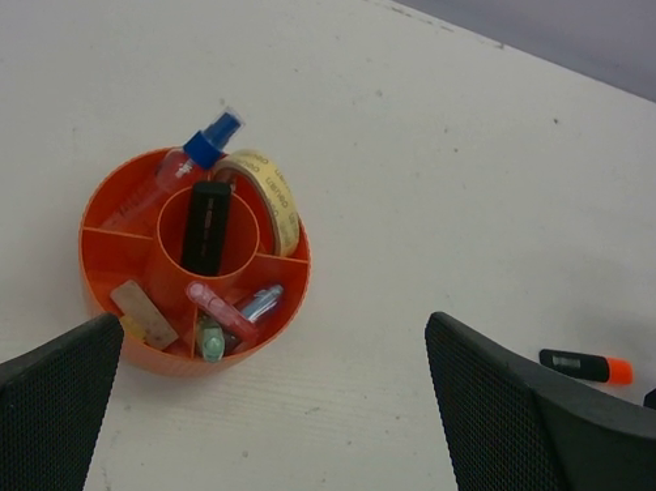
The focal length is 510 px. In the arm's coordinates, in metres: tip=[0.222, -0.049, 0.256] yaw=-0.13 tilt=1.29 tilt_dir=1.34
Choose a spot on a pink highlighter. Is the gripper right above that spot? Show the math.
Pink highlighter: pixel (211, 303)
Spot straight below the gripper: (168, 436)
Offset right in the image ≈ 0.003 m
Offset up in the image ≈ 0.059 m
Image right, in the arm's axes = (cos(yaw), sin(yaw)) = (cos(-0.13), sin(-0.13)) = (0.992, -0.130)
Image up, in the arm's axes = (-sin(yaw), cos(yaw)) = (0.130, 0.992)
Move = offset right * image right + offset up * image up = 0.003 * (0.992, -0.130) + 0.059 * (0.130, 0.992) = (0.011, 0.058) m
Target = tip + move = (0.222, -0.049) + (0.011, 0.058) = (0.233, 0.009) m
Length of the move = sqrt(0.011^2 + 0.058^2) = 0.059 m
Lined up (within 0.02 m)? 0.059 >= 0.02, so no
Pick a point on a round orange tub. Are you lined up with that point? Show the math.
Round orange tub: pixel (140, 252)
Spot straight below the gripper: (168, 436)
Offset right in the image ≈ -0.037 m
Offset up in the image ≈ 0.103 m
Image right, in the arm's axes = (cos(yaw), sin(yaw)) = (cos(-0.13), sin(-0.13)) = (0.992, -0.130)
Image up, in the arm's axes = (-sin(yaw), cos(yaw)) = (0.130, 0.992)
Move = offset right * image right + offset up * image up = -0.037 * (0.992, -0.130) + 0.103 * (0.130, 0.992) = (-0.023, 0.107) m
Target = tip + move = (0.222, -0.049) + (-0.023, 0.107) = (0.199, 0.058) m
Length of the move = sqrt((-0.023)^2 + 0.107^2) = 0.109 m
Lined up (within 0.02 m)? 0.109 >= 0.02, so no
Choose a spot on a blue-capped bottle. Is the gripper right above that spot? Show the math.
Blue-capped bottle: pixel (187, 163)
Spot straight below the gripper: (168, 436)
Offset right in the image ≈ -0.016 m (measured in the arm's xy plane; from this camera angle, the point appears right of the landing spot)
Offset up in the image ≈ 0.157 m
Image right, in the arm's axes = (cos(yaw), sin(yaw)) = (cos(-0.13), sin(-0.13)) = (0.992, -0.130)
Image up, in the arm's axes = (-sin(yaw), cos(yaw)) = (0.130, 0.992)
Move = offset right * image right + offset up * image up = -0.016 * (0.992, -0.130) + 0.157 * (0.130, 0.992) = (0.005, 0.158) m
Target = tip + move = (0.222, -0.049) + (0.005, 0.158) = (0.227, 0.109) m
Length of the move = sqrt(0.005^2 + 0.158^2) = 0.158 m
Lined up (within 0.02 m)? 0.158 >= 0.02, so no
